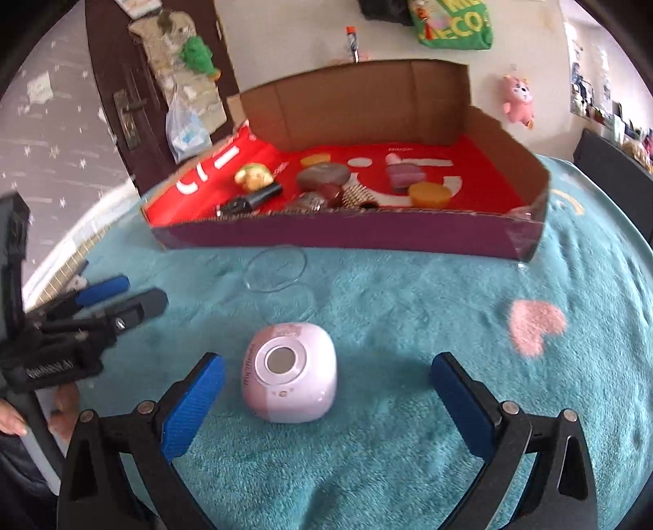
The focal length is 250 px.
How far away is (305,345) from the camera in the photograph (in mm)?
104

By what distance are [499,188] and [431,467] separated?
216 mm

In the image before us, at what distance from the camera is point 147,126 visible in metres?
0.655

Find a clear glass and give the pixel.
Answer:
(276,272)

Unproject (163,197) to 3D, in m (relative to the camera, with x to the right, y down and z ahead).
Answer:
(-0.188, -0.099, 0.229)

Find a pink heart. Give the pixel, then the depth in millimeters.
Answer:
[535, 324], 109 millimeters

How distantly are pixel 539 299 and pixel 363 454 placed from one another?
0.462 feet

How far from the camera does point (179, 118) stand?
2.367 feet

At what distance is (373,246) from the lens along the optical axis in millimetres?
177

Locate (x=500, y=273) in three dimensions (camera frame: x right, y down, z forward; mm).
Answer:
(118, -7, 141)

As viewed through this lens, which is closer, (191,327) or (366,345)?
(366,345)

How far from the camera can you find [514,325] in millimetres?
114

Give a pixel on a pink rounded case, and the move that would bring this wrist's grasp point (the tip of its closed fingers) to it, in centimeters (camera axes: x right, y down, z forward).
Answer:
[291, 373], offset (-1.6, 0.0, -3.3)

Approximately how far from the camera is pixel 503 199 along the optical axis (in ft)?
0.532

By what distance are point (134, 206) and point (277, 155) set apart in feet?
1.370

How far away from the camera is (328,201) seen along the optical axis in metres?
0.198

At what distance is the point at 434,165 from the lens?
0.264 meters

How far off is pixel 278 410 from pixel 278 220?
12.1 cm

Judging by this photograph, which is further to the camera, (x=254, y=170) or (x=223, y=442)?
(x=254, y=170)

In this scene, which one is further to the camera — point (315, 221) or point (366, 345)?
point (315, 221)
